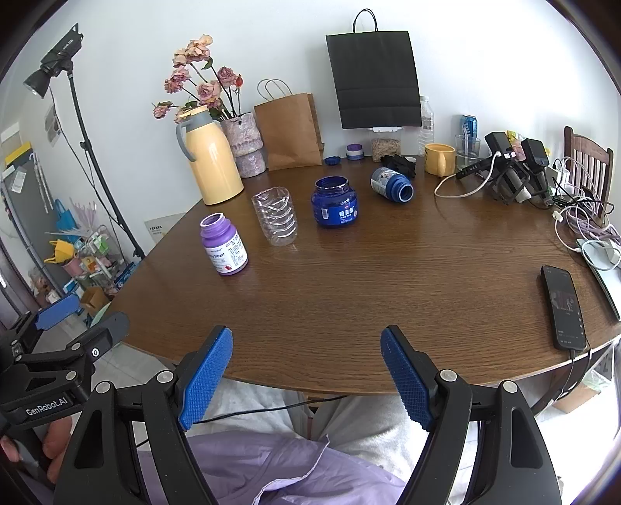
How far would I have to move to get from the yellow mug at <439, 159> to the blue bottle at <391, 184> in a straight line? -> around 21.4cm
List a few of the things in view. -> table, flowers, paper bags, jars, phone, chair
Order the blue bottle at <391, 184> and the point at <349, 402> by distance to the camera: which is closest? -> the point at <349, 402>
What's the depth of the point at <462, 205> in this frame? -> around 43.9cm
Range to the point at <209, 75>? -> around 66.3cm
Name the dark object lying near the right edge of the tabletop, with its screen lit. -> a black phone
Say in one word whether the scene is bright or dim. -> bright
